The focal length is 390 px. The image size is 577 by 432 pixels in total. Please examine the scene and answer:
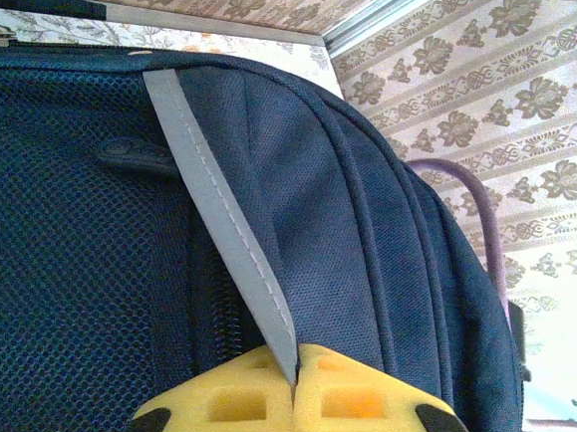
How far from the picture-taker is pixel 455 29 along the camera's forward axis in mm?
675

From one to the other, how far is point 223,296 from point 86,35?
399mm

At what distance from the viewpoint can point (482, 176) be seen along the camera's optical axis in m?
0.710

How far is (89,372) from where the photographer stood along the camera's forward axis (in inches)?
3.57

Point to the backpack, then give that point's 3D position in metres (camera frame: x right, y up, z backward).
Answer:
[392,261], at (0.034, -0.015, -0.128)

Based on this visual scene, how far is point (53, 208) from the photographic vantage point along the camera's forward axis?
0.336 feet

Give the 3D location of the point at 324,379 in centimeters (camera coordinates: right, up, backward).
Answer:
(0.7, -3.0, -7.1)

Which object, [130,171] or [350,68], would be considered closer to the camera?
[130,171]

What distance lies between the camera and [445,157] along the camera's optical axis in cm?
74.0

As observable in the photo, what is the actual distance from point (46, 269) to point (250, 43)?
1.809 ft

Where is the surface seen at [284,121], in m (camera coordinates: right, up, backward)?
(-0.001, 0.029, -0.122)

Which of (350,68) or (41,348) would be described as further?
(350,68)

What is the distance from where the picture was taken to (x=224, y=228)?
0.081 meters

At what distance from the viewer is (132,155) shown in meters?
0.105

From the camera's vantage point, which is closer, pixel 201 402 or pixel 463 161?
pixel 201 402

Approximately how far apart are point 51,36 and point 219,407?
411 millimetres

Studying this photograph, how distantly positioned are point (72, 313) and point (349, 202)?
0.272 feet

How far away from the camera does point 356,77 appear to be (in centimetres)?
80.6
